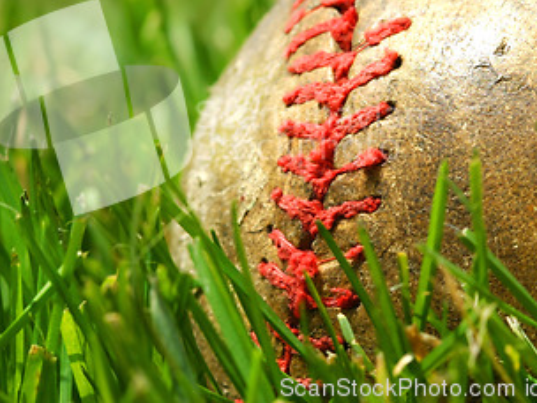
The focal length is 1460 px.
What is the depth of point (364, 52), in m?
0.163
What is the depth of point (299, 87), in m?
0.166
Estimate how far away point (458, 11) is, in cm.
15.9
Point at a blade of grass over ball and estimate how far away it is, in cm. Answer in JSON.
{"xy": [251, 297], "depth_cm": 15.1}
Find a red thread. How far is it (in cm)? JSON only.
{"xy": [332, 103], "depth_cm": 16.1}
